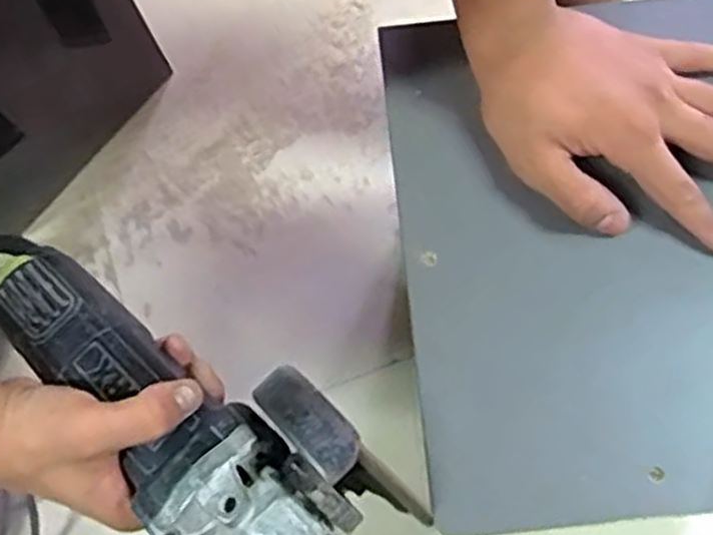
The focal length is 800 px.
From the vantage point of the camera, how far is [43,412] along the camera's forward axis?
0.392 metres

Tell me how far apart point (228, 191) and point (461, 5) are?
433 mm

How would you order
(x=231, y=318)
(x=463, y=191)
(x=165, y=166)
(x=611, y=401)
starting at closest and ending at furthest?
1. (x=611, y=401)
2. (x=463, y=191)
3. (x=231, y=318)
4. (x=165, y=166)

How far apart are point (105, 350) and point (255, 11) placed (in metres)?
0.518

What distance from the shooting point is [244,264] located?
2.492 feet

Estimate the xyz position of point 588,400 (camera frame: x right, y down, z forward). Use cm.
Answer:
(11.2, 6.4, 38.4)

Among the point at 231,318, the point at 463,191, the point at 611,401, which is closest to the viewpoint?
the point at 611,401

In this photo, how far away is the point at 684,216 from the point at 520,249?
0.275 feet

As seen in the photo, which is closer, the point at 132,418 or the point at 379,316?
the point at 132,418

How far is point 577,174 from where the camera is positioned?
0.395 metres

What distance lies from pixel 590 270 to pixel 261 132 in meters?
0.476

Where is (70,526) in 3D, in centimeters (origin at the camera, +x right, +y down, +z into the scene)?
(-24.0, 21.7, 70.5)

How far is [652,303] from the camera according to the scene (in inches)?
15.65

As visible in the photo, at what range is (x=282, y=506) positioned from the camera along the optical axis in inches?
14.60

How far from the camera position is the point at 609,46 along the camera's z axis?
0.407 m

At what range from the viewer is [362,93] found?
0.808m

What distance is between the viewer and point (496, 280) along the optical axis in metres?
0.407

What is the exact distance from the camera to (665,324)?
39.3cm

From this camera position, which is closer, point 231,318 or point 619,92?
point 619,92

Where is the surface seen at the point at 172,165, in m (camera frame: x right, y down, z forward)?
(-0.181, -0.102, 0.801)

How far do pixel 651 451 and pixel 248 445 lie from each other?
190 millimetres

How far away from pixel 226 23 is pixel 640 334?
607mm

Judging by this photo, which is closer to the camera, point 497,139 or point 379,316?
point 497,139
